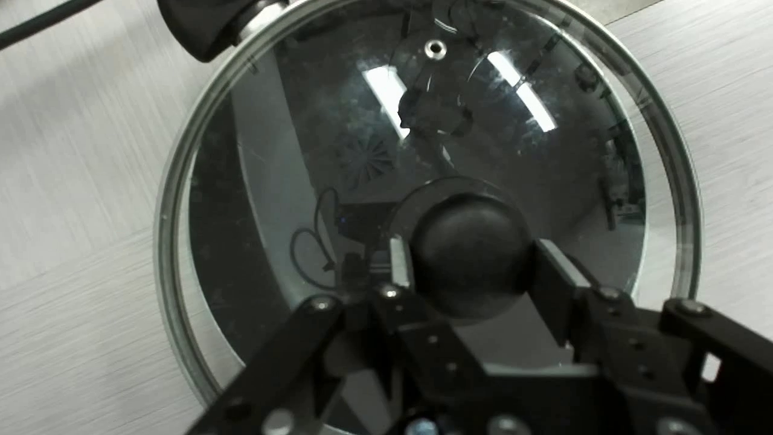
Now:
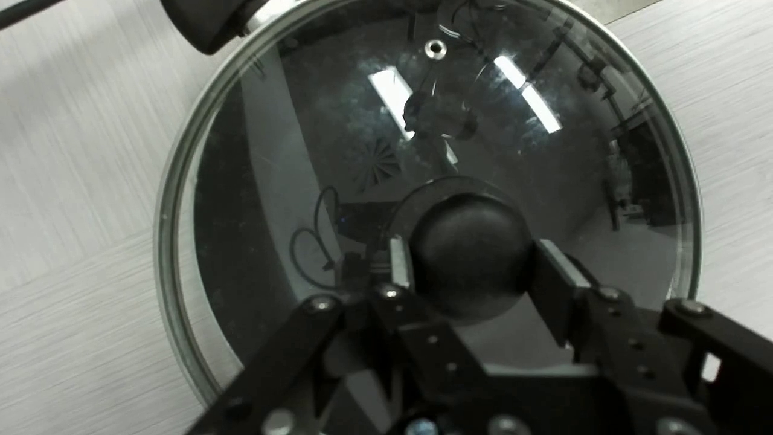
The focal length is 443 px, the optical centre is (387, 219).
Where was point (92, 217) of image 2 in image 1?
[101, 214]
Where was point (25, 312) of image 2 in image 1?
[38, 302]
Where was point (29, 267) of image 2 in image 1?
[43, 260]
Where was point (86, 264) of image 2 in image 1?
[94, 258]
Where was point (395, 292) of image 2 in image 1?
on the gripper
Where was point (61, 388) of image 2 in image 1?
[69, 374]
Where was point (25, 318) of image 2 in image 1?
[37, 308]
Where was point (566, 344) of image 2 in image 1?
on the gripper
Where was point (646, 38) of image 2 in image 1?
[628, 45]
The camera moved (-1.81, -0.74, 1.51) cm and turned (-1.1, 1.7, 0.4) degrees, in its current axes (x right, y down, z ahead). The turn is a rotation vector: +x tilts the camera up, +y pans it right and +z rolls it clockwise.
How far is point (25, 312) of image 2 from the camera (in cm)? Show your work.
In image 1: (38, 302)
Lens distortion: small
With the camera's turn undone = (38, 302) rotated by (1.1, -1.7, -0.4) degrees = (18, 298)
Disparity in y = 298 - 312 = -14 px
Pixels from centre = 298 - 219 = 79 px
Depth = (focal length * move down - pixels from centre * move ahead) / disparity = (443 * (-0.74) - 79 * 1.51) / (-14) = (-327.82 - 119.29) / (-14) = -447.11 / (-14) = 31.9 cm
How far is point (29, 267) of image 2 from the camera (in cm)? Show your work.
In image 1: (43, 260)
Lens distortion: small
With the camera's turn undone = (43, 260) rotated by (1.1, -1.7, -0.4) degrees = (22, 255)
Disparity in y = 255 - 267 = -12 px
Pixels from centre = 255 - 219 = 36 px
Depth = (focal length * move down - pixels from centre * move ahead) / disparity = (443 * (-0.74) - 36 * 1.51) / (-12) = (-327.82 - 54.36) / (-12) = -382.18 / (-12) = 31.8 cm
